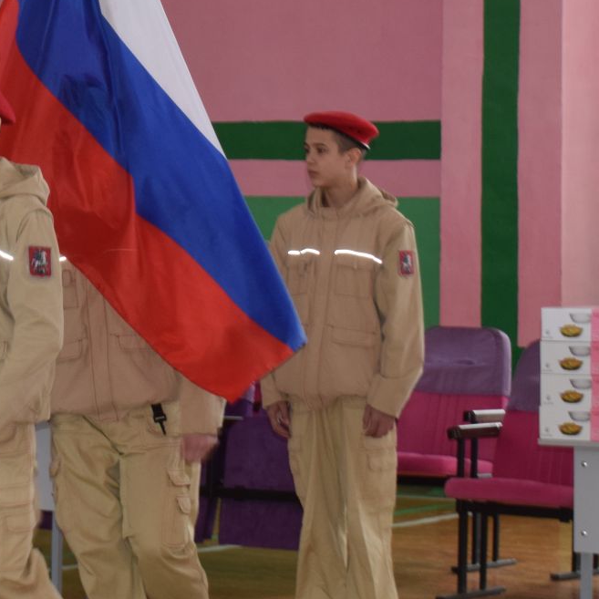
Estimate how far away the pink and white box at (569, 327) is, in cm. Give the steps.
Edge pixels: (541, 325), (590, 325)
Physical size ≈ 12.6 cm
Size in the image = 590 − 541 = 49 px
Focal length ≈ 2150 px
Distance = focal length × physical size ÷ size in the image = 2150 × 12.6 ÷ 49 = 552.9 cm
